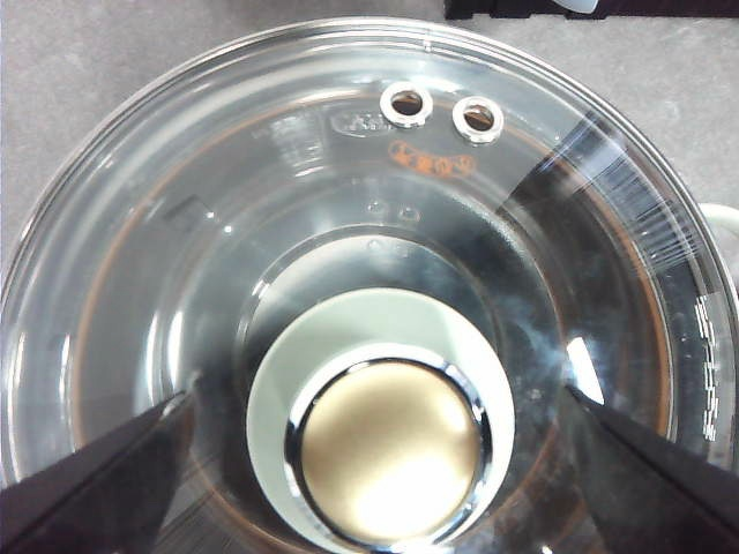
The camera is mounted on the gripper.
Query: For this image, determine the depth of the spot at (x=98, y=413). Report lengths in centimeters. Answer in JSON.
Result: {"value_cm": 18.9}
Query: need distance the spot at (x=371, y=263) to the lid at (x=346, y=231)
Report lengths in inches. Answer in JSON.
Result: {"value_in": 0.8}
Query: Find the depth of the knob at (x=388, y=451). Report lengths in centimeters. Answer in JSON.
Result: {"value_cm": 11.1}
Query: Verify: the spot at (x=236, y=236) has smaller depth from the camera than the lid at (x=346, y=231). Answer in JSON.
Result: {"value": true}
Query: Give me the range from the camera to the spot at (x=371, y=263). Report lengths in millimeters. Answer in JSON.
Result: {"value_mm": 273}
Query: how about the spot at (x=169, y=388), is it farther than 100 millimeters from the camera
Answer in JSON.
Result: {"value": true}
